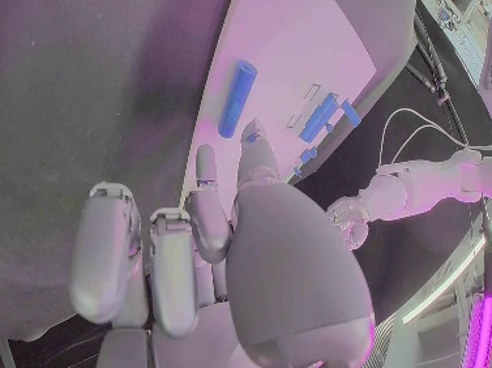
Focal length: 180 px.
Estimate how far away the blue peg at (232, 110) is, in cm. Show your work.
Real size ≈ 4.8 cm
Endpoints: (224, 137), (249, 63)
Size in pixels = √((249 − 224)² + (137 − 63)²) = 78 px
Distance = focal length × real size / size in pixels = 180 × 4.8 / 78 = 11.1 cm
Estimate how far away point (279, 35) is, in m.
0.103
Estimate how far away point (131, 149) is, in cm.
10.4
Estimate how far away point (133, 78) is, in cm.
7.3
